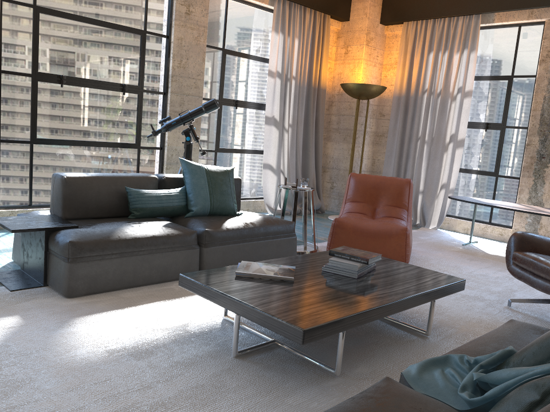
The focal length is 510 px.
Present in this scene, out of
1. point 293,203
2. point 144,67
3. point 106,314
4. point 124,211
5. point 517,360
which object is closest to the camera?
point 517,360

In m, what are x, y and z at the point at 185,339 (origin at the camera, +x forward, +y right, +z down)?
(2.63, -0.47, 0.69)

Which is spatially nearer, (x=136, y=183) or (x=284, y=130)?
(x=136, y=183)

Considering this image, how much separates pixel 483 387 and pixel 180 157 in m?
4.90

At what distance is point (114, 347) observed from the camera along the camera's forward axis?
247 centimetres

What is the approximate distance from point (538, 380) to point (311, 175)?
20.1ft

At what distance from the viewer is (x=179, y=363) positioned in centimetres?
235

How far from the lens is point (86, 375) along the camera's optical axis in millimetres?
2174

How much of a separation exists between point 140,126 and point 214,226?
2.29 metres

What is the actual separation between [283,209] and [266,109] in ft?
7.61

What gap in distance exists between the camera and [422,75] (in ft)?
22.7

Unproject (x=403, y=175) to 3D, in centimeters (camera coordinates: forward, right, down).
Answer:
(715, 180, -42)

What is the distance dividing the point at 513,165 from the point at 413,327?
13.8ft

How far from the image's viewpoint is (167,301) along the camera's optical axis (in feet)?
10.4

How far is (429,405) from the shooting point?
1.43 metres

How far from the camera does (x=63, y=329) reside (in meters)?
2.61

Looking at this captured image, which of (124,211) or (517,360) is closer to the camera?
(517,360)

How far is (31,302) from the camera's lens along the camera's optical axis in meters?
2.94

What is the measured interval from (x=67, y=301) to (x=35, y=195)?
2320 millimetres

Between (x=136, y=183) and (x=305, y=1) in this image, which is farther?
(x=305, y=1)

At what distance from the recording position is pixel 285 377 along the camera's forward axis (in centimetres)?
231

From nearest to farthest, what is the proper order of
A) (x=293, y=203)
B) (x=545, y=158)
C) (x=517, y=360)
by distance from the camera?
(x=517, y=360) → (x=293, y=203) → (x=545, y=158)

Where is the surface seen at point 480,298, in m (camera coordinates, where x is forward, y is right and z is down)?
(3.83, 1.54, 0.70)
